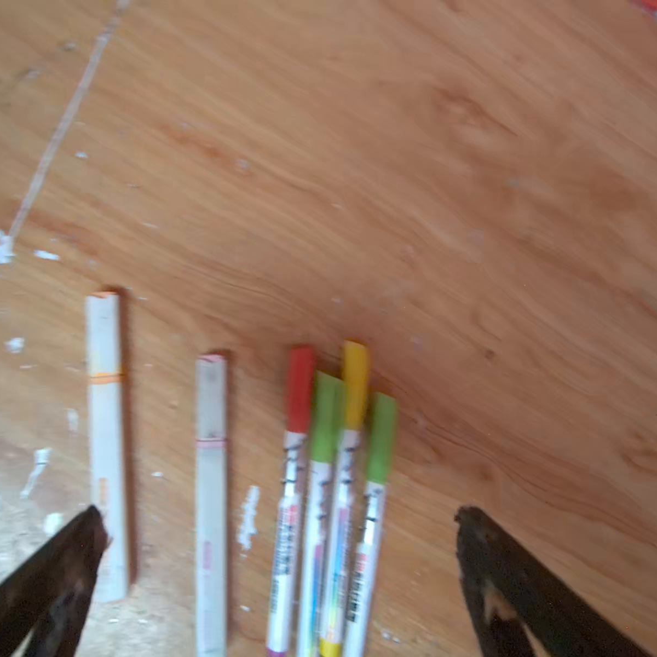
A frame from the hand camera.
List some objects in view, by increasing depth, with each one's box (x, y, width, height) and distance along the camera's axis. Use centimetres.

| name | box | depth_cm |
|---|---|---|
| green capped marker | [296, 372, 48, 285] | 18.6 |
| red object | [287, 346, 28, 88] | 19.0 |
| green capped marker | [342, 394, 55, 263] | 19.3 |
| yellow capped marker | [319, 341, 50, 316] | 19.4 |

